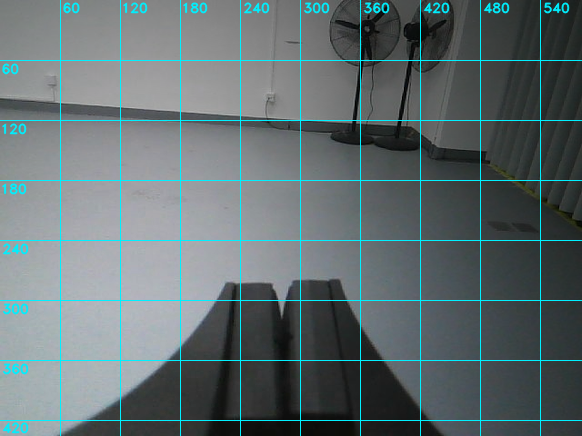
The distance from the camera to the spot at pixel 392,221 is 2.4m.
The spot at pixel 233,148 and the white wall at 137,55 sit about 1.3m from each other.
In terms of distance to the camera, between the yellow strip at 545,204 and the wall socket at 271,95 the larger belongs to the wall socket.
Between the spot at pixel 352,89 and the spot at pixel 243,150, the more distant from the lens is the spot at pixel 352,89.
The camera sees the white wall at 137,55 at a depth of 4.0m.
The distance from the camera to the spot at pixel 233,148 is 3.5m.
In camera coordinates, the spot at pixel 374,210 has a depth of 2.6m.
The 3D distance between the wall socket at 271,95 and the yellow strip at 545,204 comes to 2.4m.
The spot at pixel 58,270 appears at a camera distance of 1.8m.
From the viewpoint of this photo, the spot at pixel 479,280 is 1.9m away.
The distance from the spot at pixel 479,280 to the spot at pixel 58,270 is 1.7m.
